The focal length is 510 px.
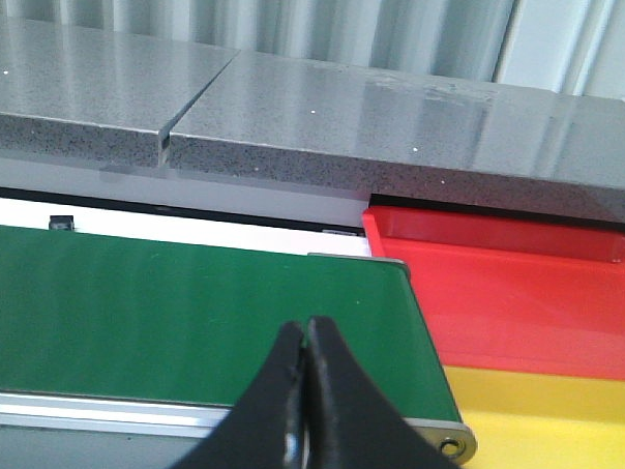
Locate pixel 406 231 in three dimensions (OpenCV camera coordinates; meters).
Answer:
(0.103, -0.004, 0.563)

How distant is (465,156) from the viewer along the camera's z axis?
567mm

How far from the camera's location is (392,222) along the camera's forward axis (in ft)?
1.828

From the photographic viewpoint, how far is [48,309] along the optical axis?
289 mm

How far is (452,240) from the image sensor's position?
568mm

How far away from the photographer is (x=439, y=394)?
27.2cm

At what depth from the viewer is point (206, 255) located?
36.2cm

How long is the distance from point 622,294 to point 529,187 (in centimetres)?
14.1

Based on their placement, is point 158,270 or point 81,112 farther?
point 81,112

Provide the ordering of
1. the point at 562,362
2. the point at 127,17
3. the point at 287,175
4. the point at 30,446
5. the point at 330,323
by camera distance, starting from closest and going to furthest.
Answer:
the point at 330,323 → the point at 30,446 → the point at 562,362 → the point at 287,175 → the point at 127,17

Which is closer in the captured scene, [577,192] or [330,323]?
[330,323]

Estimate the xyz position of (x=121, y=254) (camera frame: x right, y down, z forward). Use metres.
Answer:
(-0.131, 0.013, 0.349)

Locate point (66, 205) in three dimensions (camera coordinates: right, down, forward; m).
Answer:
(-0.264, -0.031, 0.545)

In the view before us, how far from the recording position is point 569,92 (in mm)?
1050

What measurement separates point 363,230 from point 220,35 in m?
0.684

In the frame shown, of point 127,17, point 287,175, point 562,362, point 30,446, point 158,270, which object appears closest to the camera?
point 30,446

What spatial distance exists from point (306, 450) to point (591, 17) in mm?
1142

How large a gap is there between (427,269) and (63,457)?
365mm

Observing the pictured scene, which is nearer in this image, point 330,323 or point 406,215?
point 330,323

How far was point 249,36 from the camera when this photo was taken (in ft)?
3.419

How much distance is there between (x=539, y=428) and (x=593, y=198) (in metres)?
0.292

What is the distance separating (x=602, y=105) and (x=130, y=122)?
2.918 ft

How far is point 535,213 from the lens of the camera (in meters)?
0.563
